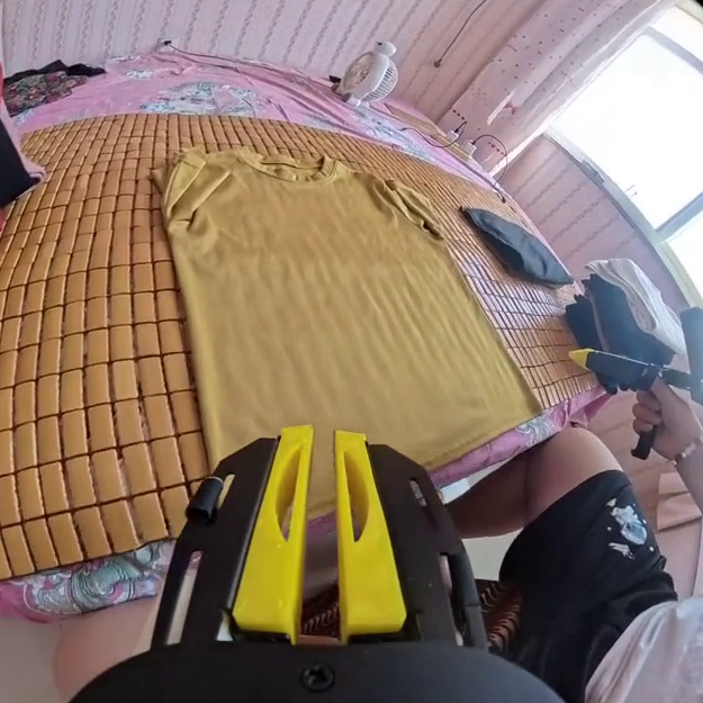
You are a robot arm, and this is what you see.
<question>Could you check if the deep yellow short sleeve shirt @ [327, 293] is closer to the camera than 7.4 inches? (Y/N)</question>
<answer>N</answer>
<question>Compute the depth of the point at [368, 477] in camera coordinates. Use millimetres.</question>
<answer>around 91 millimetres</answer>
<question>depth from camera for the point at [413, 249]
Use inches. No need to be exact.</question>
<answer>around 22 inches</answer>
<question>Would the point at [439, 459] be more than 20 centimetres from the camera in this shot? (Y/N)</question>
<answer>Y</answer>
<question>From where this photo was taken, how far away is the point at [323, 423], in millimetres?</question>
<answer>around 296 millimetres</answer>
